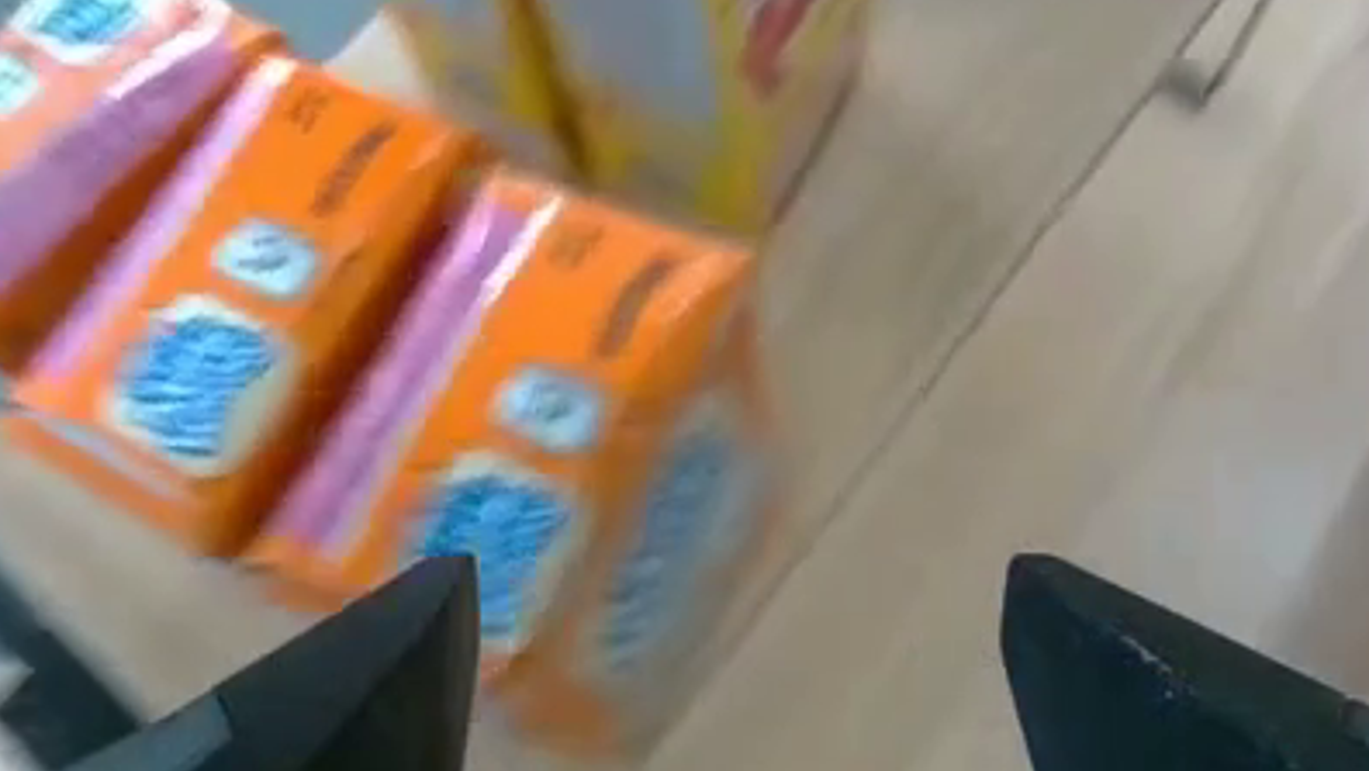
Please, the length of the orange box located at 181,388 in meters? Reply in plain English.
0.067 m or so.

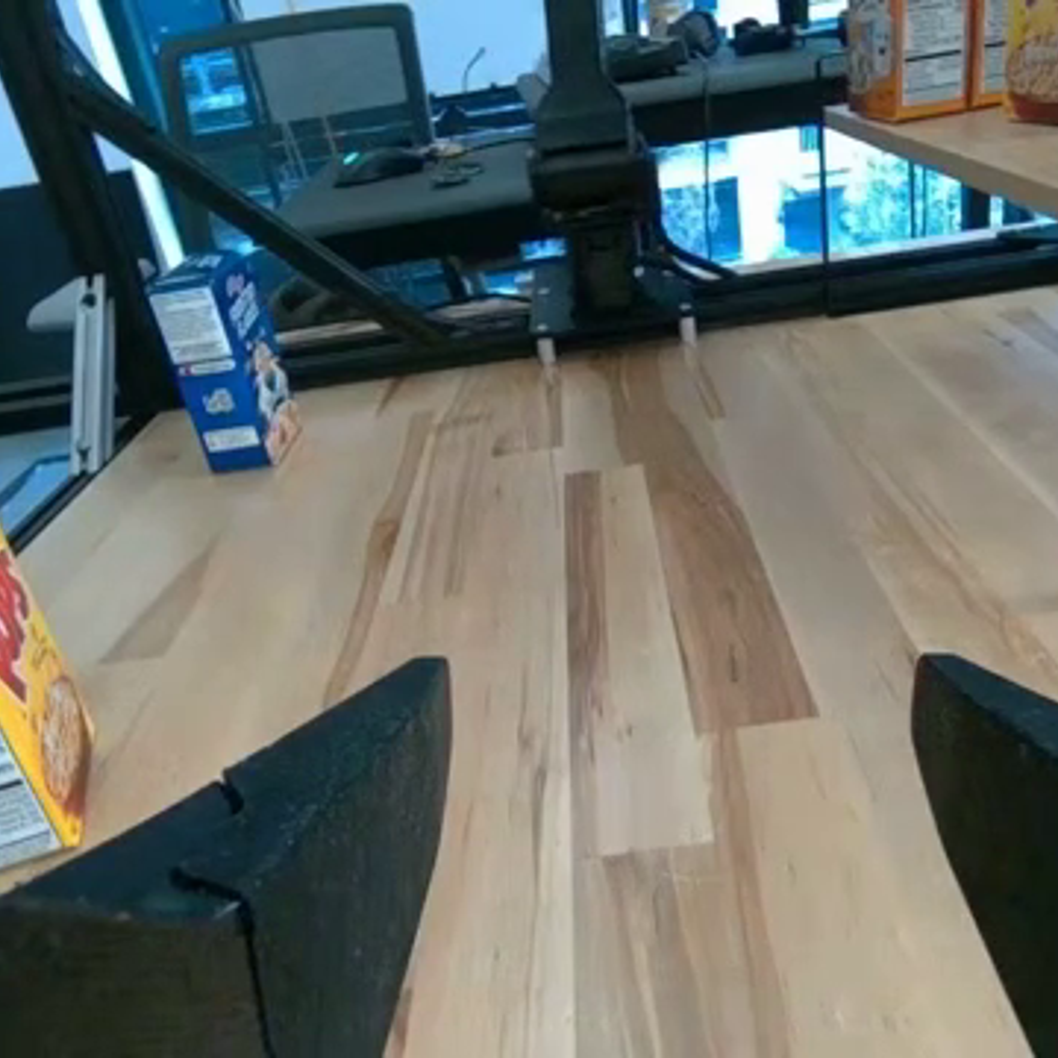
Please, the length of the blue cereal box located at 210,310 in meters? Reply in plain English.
0.131 m or so.

